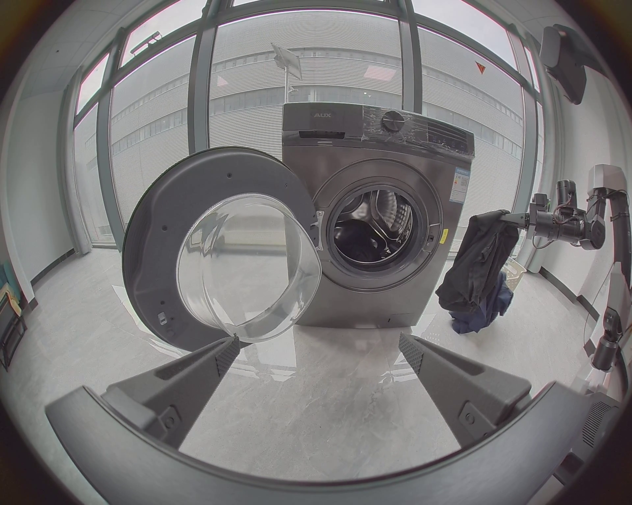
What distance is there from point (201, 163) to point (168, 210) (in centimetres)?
8.5

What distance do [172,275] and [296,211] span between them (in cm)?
28.8

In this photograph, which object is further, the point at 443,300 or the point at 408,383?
the point at 408,383

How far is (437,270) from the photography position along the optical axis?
0.568m

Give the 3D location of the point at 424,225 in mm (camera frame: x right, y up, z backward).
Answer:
(358, 87, -502)

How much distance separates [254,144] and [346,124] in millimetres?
947

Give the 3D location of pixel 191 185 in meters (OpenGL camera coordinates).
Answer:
(-0.183, 0.097, -0.207)

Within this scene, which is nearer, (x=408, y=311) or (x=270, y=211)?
(x=270, y=211)

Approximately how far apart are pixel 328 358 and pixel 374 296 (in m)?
0.309

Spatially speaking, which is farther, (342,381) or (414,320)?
(414,320)

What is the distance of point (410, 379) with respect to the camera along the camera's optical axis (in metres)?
0.508

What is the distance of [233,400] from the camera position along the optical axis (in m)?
0.432

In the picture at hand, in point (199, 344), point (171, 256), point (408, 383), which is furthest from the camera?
point (408, 383)

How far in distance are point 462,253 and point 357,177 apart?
1.172 feet

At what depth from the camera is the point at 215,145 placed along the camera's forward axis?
1058mm

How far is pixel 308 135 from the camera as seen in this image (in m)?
0.401

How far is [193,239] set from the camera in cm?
23.5

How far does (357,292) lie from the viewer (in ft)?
2.060

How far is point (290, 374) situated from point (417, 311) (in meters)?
0.596

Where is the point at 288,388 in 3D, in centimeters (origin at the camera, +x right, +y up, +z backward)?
(-9.7, -48.4, -49.9)

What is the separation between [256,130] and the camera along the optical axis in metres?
1.005

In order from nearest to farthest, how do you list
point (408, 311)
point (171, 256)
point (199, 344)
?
point (171, 256) → point (199, 344) → point (408, 311)

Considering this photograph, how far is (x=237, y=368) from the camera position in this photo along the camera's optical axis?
54.6 centimetres
